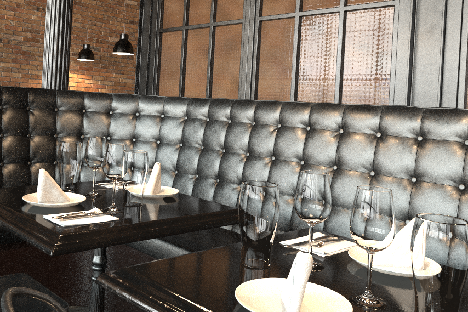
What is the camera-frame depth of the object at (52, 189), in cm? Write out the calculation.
Edge pixels: (39, 170), (84, 200)
Real size parallel to the image plane ≈ 20.6 cm
Size in the image = √((84 − 39)² + (200 − 170)²) = 54 px
Focal length ≈ 490 px
Distance = focal length × real size / size in the image = 490 × 20.6 / 54 = 186.9 cm
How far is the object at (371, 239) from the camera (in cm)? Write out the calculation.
Edge pixels: (371, 185), (371, 308)
Real size parallel to the image plane ≈ 26.3 cm
Size in the image = 308 − 185 = 123 px
Distance = focal length × real size / size in the image = 490 × 26.3 / 123 = 104.8 cm
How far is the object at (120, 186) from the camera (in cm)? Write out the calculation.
Edge pixels: (97, 183), (144, 186)
Real size parallel to the image plane ≈ 22.5 cm
Size in the image = √((144 − 97)² + (186 − 183)²) = 47 px
Distance = focal length × real size / size in the image = 490 × 22.5 / 47 = 234.6 cm
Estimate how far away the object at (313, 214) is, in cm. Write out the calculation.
Edge pixels: (312, 170), (312, 271)
Real size parallel to the image plane ≈ 26.2 cm
Size in the image = 271 − 170 = 101 px
Distance = focal length × real size / size in the image = 490 × 26.2 / 101 = 127.1 cm
